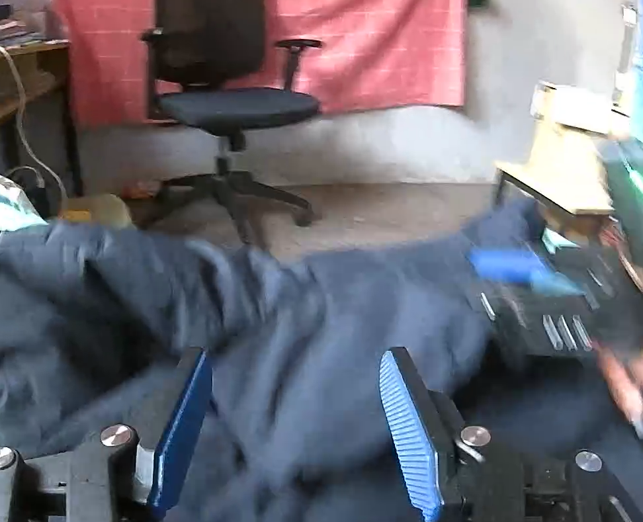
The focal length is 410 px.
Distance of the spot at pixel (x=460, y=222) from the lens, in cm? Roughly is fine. 178 centimetres
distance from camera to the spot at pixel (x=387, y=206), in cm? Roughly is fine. 183 centimetres
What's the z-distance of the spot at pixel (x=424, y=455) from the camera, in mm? 76 millimetres
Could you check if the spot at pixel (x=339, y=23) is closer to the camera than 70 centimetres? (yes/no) no
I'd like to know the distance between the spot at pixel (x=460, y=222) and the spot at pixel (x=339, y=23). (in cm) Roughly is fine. 103 centimetres
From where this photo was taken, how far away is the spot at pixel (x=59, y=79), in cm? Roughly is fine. 106 centimetres
